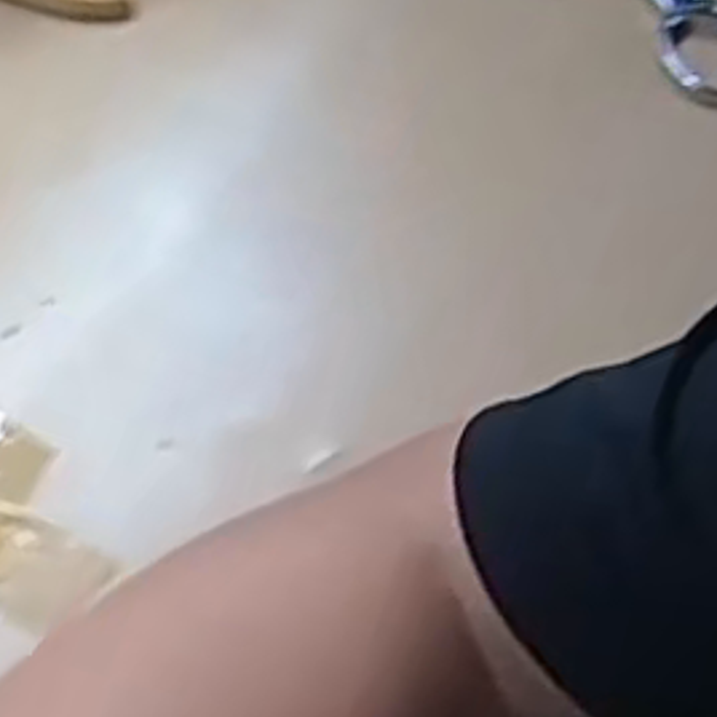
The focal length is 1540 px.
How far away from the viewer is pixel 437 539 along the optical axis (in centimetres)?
29.1

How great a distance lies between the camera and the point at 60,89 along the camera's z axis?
1.954ft

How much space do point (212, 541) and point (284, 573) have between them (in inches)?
0.82

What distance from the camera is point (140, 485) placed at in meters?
0.519

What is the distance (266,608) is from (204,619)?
12 mm

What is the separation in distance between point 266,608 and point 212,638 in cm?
1.1

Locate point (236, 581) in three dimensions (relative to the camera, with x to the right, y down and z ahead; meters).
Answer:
(-0.023, 0.042, 0.290)

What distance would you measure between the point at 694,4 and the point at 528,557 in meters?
0.409

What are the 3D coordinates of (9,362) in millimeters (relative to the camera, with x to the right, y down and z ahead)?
(-122, 1, 533)

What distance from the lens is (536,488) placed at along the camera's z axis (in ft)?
0.948

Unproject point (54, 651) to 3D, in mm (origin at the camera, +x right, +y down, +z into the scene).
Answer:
(-57, 55, 287)

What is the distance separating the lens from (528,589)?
287mm

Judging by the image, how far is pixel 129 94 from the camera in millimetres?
596

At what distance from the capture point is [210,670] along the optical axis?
0.277m

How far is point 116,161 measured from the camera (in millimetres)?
589

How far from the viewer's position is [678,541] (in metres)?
0.267

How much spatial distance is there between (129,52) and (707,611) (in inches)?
16.15
